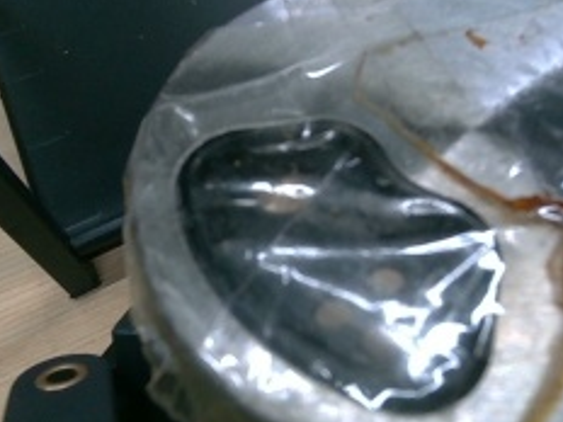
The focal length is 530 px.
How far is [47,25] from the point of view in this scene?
0.874 ft

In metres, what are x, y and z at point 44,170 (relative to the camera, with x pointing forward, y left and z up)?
(0.208, 0.087, 0.015)

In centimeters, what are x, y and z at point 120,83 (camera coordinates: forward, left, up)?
(23.4, 6.7, 5.3)

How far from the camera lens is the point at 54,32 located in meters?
0.262

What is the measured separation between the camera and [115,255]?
0.197 meters

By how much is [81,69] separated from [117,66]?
0.053 ft

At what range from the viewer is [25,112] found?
0.229 metres

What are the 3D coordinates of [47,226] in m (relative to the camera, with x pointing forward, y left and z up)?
(0.162, 0.068, -0.005)

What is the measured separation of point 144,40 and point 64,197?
9.1 cm

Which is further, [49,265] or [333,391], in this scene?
[49,265]

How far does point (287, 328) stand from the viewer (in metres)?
0.069

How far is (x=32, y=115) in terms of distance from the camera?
0.748 ft

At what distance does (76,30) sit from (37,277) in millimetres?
126

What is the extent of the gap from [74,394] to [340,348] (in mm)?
37

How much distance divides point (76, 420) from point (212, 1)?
234 mm

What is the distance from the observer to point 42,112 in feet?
0.748

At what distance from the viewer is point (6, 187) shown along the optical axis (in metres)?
0.147

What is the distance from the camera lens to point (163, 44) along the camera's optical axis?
0.810 feet

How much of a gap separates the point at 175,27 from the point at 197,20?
0.011 metres
